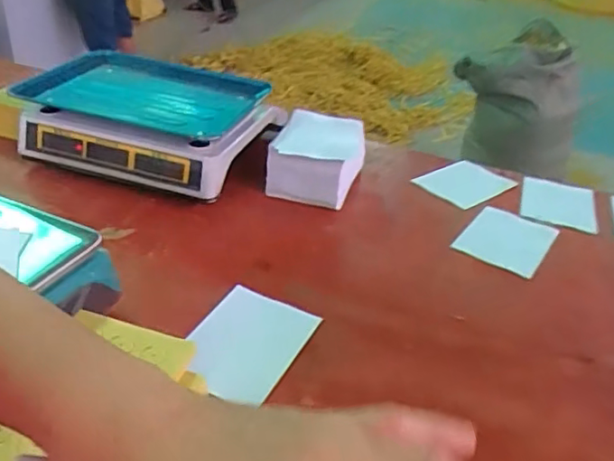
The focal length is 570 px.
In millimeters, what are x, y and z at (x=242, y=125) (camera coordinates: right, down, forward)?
(-93, -152, 825)

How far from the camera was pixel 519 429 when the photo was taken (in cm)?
50.9

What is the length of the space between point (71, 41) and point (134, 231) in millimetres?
1966

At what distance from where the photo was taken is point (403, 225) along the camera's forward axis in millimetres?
816

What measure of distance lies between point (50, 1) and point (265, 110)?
181.9cm

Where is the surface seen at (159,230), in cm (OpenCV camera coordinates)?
(-19.1, -0.1, 73.8)

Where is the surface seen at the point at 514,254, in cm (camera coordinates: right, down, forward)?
(27.7, 3.2, 76.6)

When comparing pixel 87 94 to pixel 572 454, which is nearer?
pixel 572 454

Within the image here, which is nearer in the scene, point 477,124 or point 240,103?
point 240,103

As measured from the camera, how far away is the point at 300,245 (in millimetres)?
759

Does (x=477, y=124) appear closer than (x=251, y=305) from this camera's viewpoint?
No

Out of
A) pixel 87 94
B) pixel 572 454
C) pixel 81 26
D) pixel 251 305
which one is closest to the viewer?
pixel 572 454

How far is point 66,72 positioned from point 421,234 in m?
0.611

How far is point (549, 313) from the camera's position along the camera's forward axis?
2.200ft

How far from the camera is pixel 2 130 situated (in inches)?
35.05

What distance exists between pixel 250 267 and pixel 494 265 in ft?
1.043

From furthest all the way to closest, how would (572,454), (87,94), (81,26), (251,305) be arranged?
(81,26)
(87,94)
(251,305)
(572,454)

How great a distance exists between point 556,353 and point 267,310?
31.3cm

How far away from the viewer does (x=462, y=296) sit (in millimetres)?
690

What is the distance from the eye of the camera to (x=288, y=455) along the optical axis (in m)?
0.211

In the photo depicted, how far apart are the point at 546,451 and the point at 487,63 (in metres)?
2.202

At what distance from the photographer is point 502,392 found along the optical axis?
1.804 ft

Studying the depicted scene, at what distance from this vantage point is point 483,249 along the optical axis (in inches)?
30.32
